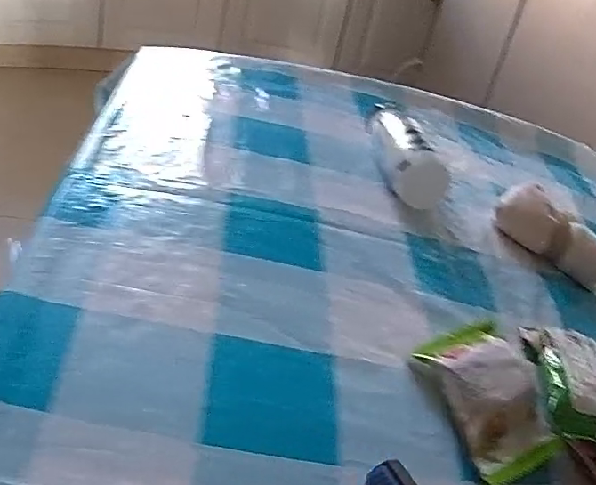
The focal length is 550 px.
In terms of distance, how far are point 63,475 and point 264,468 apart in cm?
7.3

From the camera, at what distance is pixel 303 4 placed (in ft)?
5.732

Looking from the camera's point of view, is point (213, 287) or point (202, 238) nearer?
point (213, 287)

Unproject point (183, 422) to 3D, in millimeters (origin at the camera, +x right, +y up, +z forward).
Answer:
(-42, -67, 194)

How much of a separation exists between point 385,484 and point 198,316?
0.498 ft

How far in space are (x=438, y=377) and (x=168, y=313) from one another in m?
0.132

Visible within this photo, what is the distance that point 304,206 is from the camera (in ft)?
1.110

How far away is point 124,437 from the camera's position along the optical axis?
181 mm

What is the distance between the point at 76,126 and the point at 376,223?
4.500 ft

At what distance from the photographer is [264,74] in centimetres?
51.1

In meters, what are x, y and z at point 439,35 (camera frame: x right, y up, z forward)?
(0.428, 0.585, 1.445)

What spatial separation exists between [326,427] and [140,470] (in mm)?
78

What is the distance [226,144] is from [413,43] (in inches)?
66.97

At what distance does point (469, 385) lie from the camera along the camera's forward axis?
232 mm

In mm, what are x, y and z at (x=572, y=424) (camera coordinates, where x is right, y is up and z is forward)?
(134, -76, 224)

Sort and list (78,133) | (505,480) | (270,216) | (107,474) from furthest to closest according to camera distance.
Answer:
1. (78,133)
2. (270,216)
3. (505,480)
4. (107,474)

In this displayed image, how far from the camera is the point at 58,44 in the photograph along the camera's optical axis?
1685 millimetres

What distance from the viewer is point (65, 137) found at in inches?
56.36

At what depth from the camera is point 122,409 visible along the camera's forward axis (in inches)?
7.48

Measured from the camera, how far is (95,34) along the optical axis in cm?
169.6

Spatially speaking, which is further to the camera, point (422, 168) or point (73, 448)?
point (422, 168)

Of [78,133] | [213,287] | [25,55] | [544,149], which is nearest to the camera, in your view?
[213,287]
